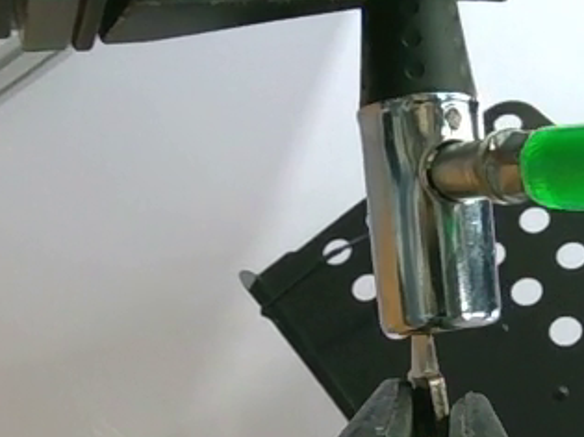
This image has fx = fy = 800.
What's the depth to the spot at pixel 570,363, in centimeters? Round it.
50 centimeters, roughly.

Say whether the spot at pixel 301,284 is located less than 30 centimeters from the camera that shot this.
No.

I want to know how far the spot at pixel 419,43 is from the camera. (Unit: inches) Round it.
5 inches or so.

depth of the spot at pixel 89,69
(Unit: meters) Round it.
Approximately 0.86 meters.

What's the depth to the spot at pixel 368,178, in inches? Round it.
Maybe 6 inches.

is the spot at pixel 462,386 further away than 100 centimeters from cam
No.

